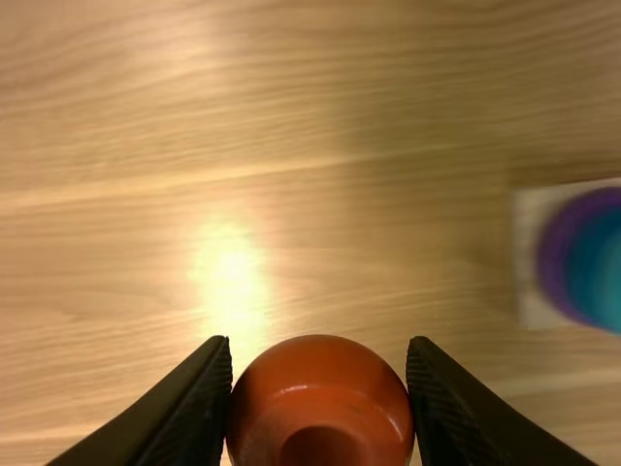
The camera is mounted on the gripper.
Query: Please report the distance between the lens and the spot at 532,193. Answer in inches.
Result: 8.3
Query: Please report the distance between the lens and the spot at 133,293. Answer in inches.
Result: 9.7
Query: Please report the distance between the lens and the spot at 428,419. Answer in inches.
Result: 2.7
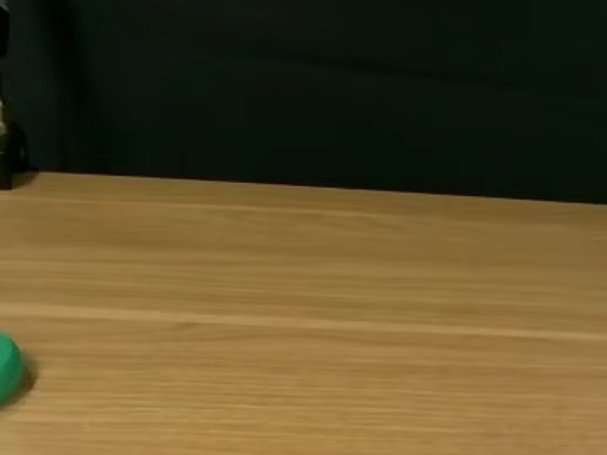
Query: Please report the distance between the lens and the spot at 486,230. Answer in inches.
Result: 22.7
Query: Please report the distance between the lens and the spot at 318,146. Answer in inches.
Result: 28.0
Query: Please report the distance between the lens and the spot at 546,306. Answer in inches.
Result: 18.4
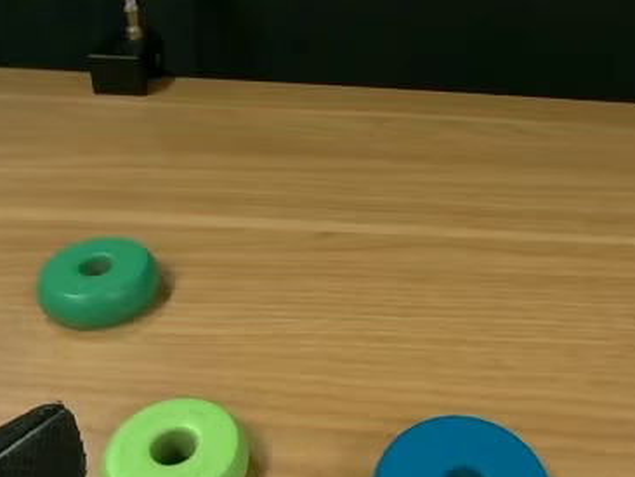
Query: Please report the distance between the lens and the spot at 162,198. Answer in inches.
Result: 17.9
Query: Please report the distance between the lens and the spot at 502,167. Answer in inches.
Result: 19.1
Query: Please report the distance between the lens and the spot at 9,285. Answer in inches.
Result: 15.0
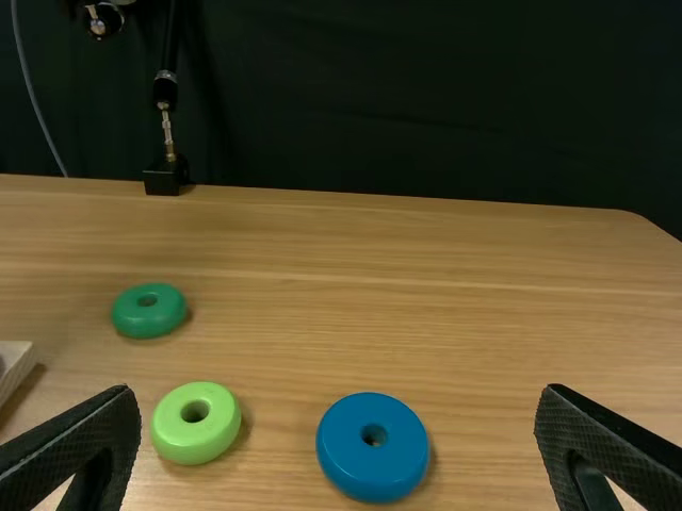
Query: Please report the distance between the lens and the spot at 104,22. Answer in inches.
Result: 18.5
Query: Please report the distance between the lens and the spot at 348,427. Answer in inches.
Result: 9.8
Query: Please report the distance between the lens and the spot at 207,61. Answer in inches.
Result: 25.0
